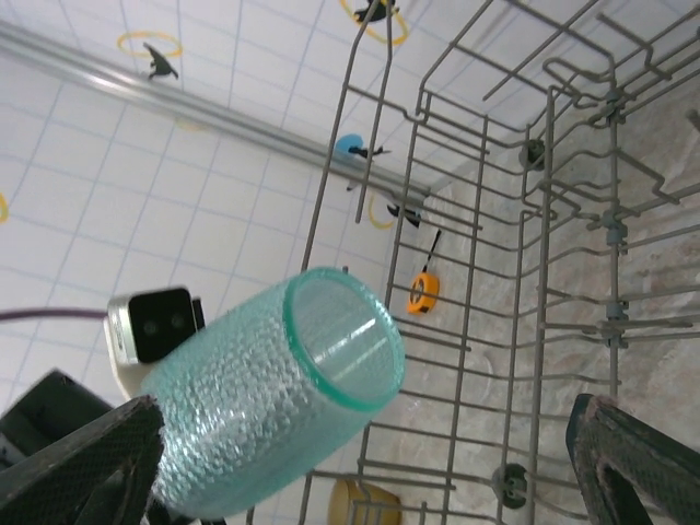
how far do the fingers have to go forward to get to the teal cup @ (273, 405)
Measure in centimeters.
3

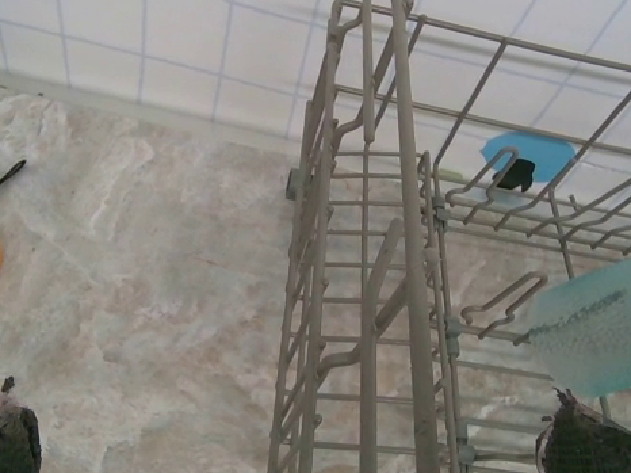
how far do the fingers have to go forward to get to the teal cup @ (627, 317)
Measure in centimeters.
18

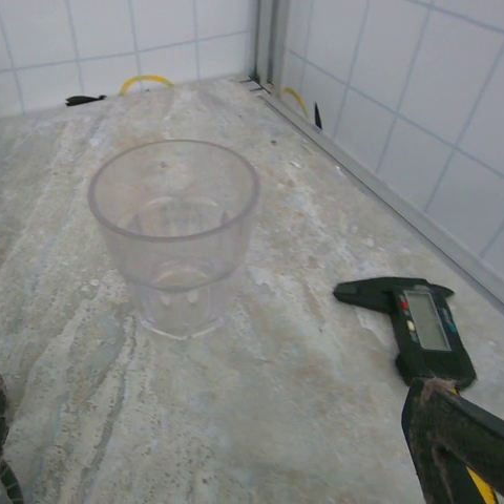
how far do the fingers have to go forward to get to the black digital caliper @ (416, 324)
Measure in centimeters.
12

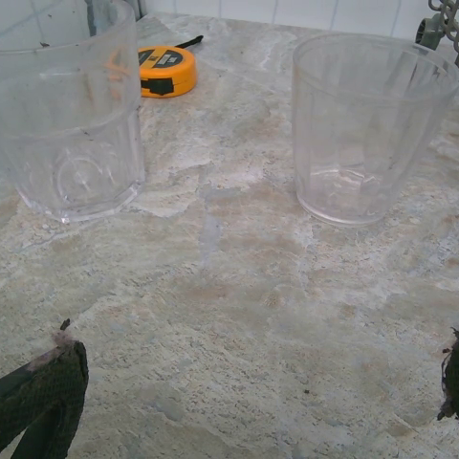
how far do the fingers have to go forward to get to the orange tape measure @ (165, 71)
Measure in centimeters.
24

